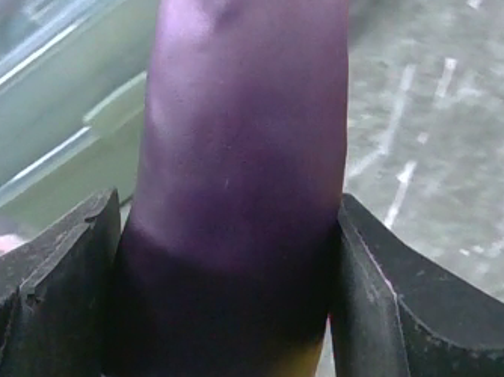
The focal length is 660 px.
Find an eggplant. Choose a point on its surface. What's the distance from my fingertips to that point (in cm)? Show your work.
Where the fingertips would meet: at (226, 207), depth ≈ 14.9 cm
Eggplant: at (228, 240), depth ≈ 11.6 cm
Forward = object depth - fingertip depth = 11.6 - 14.9 = -3.3 cm
Right of the fingertips ≈ 0.2 cm
Down from the fingertips ≈ 0.2 cm
Total distance = sqrt(forward^2 + right^2 + down^2) = sqrt((-3.3)^2 + 0.2^2 + 0.2^2) = 3.3 cm
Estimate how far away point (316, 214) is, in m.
0.121
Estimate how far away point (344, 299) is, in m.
0.119
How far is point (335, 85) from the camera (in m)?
0.117
